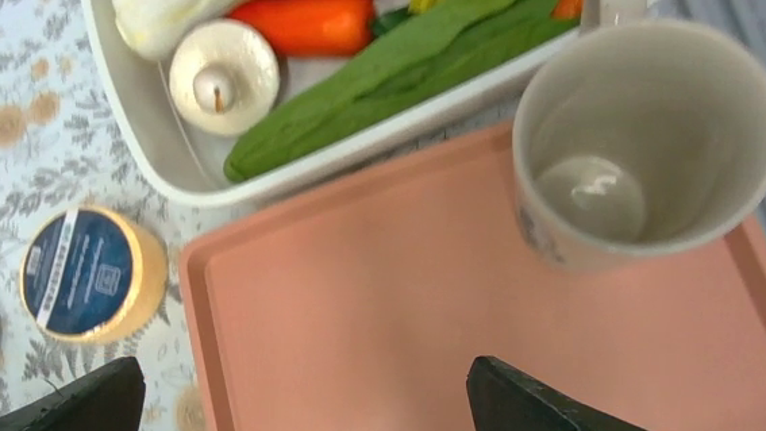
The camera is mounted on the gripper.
In the left-right direction, the pink tray at (x=405, y=330) is displaced from the claw by 0.064 metres right.
The z-distance from the camera to the pink tray at (x=405, y=330) is 0.377 metres.
The left-right offset of the upright beige mug at (x=649, y=142) with respect to the end effector is 0.176 metres right.
